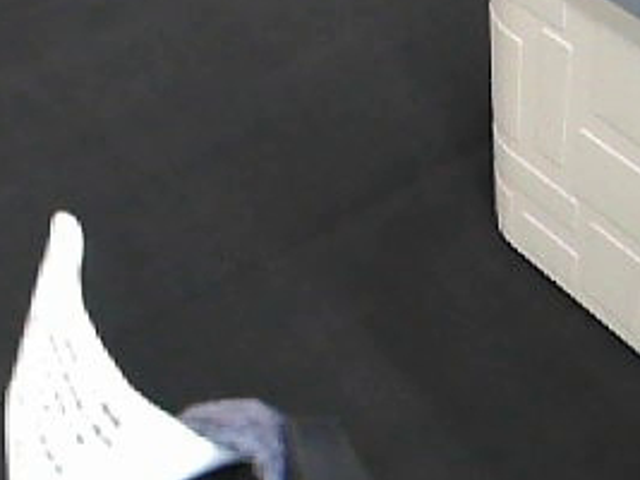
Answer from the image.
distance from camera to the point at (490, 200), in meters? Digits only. 0.639
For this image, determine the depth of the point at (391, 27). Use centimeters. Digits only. 74.5
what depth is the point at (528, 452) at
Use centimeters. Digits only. 53.6
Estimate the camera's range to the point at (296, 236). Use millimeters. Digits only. 630
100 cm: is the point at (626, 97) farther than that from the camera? No
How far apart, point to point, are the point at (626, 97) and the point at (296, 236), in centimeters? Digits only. 21.3
